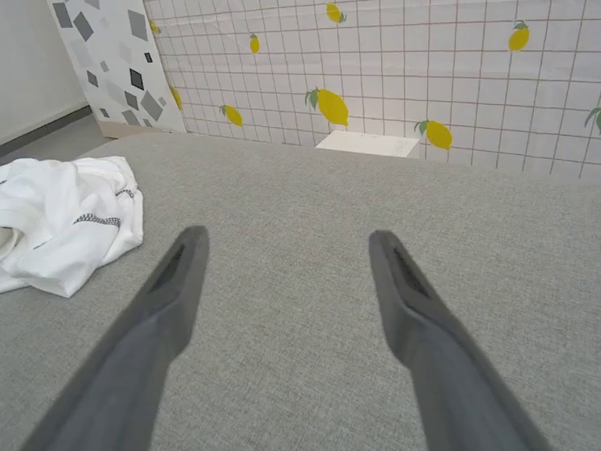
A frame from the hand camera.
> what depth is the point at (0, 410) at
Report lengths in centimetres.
Roughly 23.5 centimetres.
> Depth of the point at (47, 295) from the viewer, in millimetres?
Close to 309 millimetres.
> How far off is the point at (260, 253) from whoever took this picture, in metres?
Close to 0.306 metres.
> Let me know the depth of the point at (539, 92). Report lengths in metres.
About 0.742 metres from the camera.
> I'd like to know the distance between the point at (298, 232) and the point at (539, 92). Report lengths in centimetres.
It's about 65.2 centimetres.
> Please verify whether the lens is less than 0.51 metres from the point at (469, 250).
Yes
